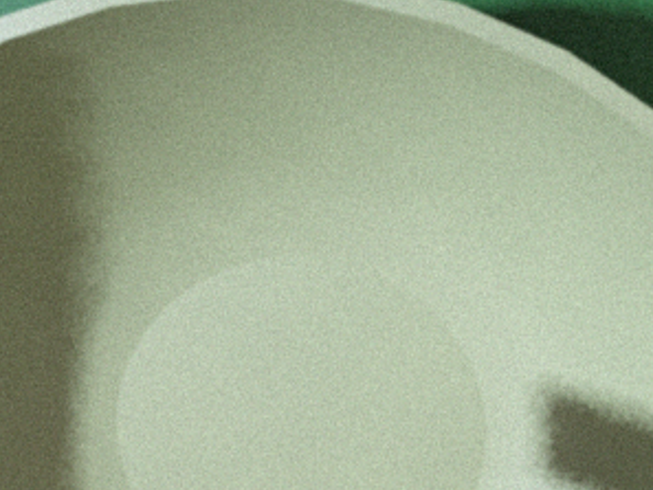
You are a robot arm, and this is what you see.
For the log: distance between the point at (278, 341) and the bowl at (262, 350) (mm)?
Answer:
around 4 millimeters
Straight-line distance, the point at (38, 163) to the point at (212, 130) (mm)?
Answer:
around 30 millimeters
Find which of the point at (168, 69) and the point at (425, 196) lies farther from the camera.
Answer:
the point at (425, 196)
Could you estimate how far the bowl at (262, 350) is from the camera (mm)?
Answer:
around 199 millimeters
